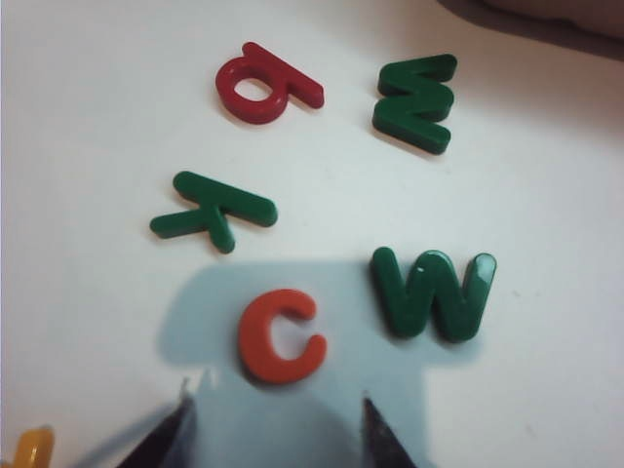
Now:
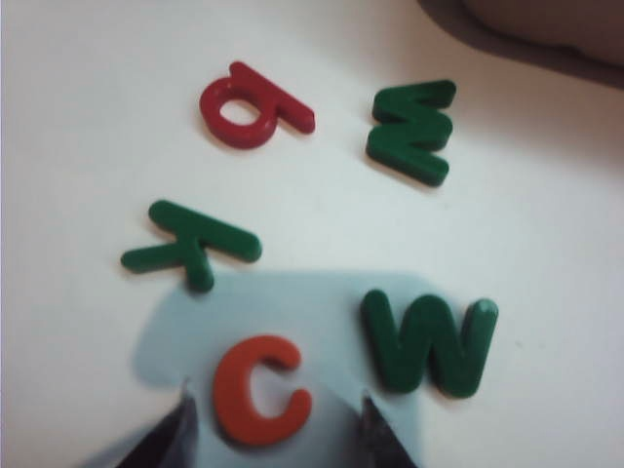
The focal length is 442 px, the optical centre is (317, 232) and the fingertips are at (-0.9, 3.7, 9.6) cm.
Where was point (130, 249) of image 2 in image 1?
[157, 216]
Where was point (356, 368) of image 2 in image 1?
[366, 317]
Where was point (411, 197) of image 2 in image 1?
[416, 164]
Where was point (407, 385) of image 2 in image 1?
[412, 330]
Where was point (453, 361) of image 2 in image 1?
[455, 308]
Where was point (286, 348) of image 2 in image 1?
[302, 300]
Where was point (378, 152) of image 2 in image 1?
[384, 123]
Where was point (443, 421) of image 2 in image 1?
[445, 362]
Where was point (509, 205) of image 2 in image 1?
[508, 169]
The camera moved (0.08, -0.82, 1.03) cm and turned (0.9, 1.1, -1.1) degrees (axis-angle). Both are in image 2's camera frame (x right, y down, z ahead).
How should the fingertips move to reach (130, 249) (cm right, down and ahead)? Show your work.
Same point in image 1: (157, 216)
Lens distortion: small
Without the rotation = (157, 216) rotated by (-0.9, -1.1, 1.1) degrees = (148, 220)
Shift in y = 220 - 249 = -29 px
Pixels from centre = 220 - 232 = -12 px
Depth = (focal length * move down - pixels from centre * move ahead) / shift = (442 * (-0.82) - (-12) * 1.03) / (-29) = (-362.44 - (-12.36)) / (-29) = -350.08 / (-29) = 12.1 cm
Right of the camera = (x - centre x) * depth / focal length = (130 - 317) * 12.1 / 442 = -5.1 cm
Down from the camera = (y - centre y) * depth / focal length = (249 - 232) * 12.1 / 442 = 0.5 cm
Offset = (right, down, depth) - fingertips = (-5.1, 0.5, 12.1) - (-0.9, 3.7, 9.6) = (-4.2, -3.2, 2.5) cm
Would closing now pinch that exact spot? no
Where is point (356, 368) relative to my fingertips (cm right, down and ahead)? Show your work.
Same point in image 1: (366, 317)
Lens distortion: small
Without the rotation = (366, 317) rotated by (-0.9, -1.1, 1.1) degrees = (356, 325)
Shift in y = 325 - 368 = -43 px
Pixels from centre = 325 - 232 = 93 px
Depth = (focal length * move down - pixels from centre * move ahead) / shift = (442 * (-0.82) - 93 * 1.03) / (-43) = (-362.44 - 95.79) / (-43) = -458.23 / (-43) = 10.7 cm
Right of the camera = (x - centre x) * depth / focal length = (356 - 317) * 10.7 / 442 = 0.9 cm
Down from the camera = (y - centre y) * depth / focal length = (368 - 232) * 10.7 / 442 = 3.3 cm
Offset = (right, down, depth) - fingertips = (0.9, 3.3, 10.7) - (-0.9, 3.7, 9.6) = (1.8, -0.4, 1.1) cm
Would closing now pinch that exact spot? maybe
